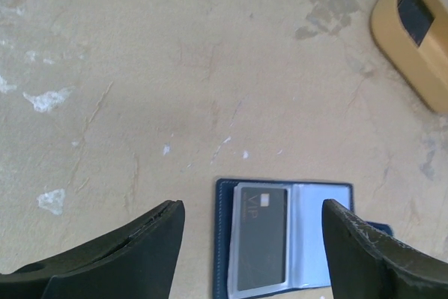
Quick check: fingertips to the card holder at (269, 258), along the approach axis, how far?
0.041 metres
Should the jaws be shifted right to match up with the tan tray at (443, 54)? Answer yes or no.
yes
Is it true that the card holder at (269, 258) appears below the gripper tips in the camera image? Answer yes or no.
yes
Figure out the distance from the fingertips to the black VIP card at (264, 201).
0.138 metres
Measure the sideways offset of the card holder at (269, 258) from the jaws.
0.008 metres to the right
